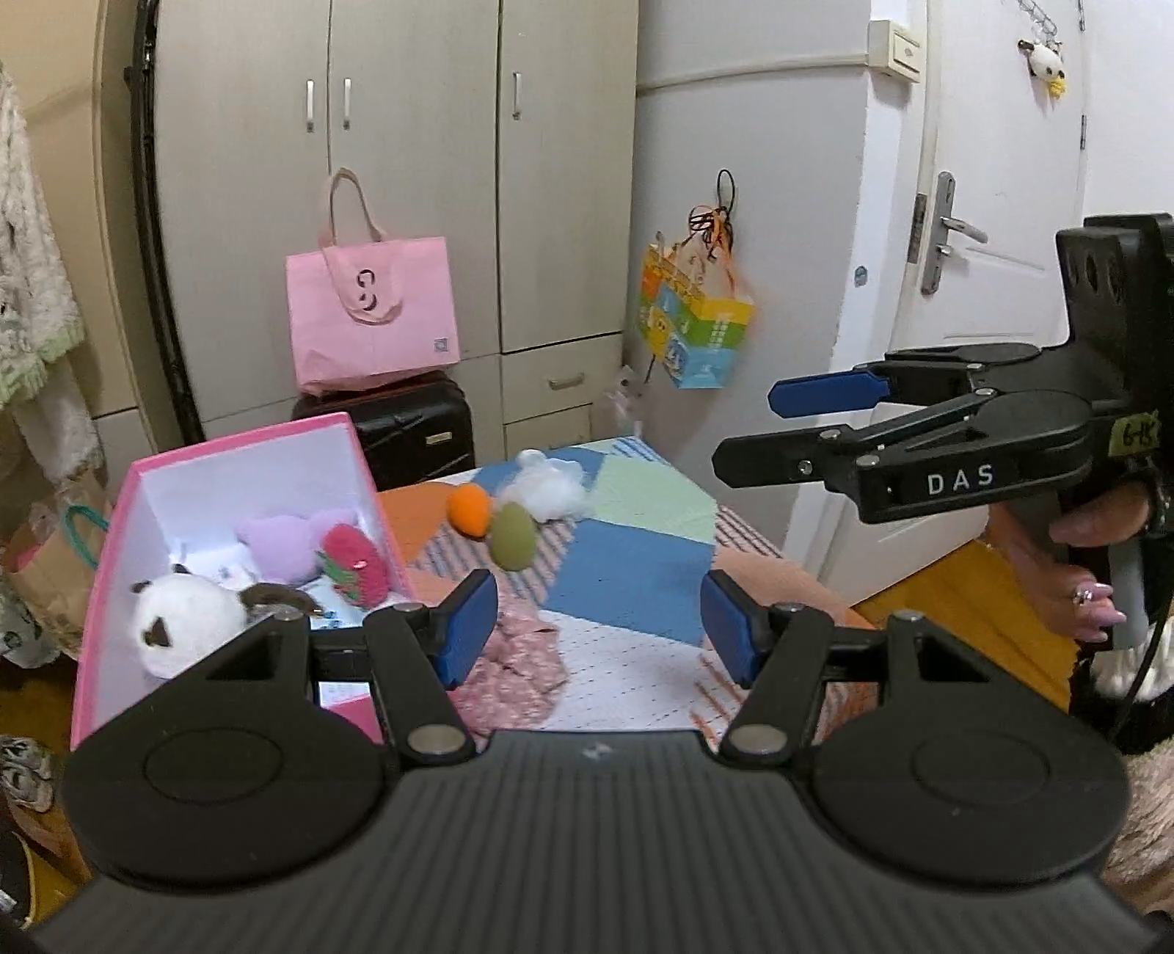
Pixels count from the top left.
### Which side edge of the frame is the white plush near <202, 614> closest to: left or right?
Left.

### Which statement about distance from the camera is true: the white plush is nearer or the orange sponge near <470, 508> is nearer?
The white plush is nearer.

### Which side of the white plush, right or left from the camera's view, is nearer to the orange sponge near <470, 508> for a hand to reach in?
Right.

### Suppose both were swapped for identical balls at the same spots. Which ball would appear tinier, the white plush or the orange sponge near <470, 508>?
The orange sponge.

